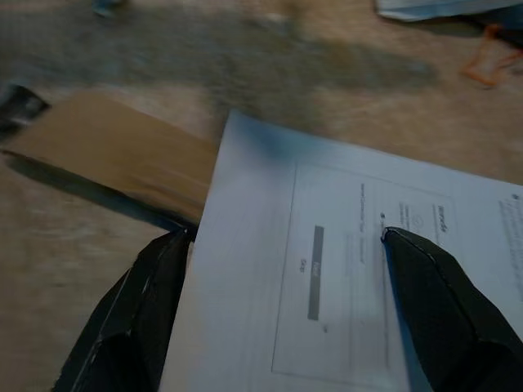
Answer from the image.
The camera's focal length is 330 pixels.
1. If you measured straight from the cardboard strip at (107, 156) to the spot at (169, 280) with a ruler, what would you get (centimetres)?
Around 5.4 centimetres
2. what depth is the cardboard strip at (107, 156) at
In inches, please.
Around 4.5 inches
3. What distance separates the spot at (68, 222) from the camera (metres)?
Around 0.107 metres
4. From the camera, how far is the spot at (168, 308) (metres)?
Around 0.084 metres
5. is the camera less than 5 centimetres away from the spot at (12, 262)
No
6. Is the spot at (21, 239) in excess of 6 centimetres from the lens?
Yes
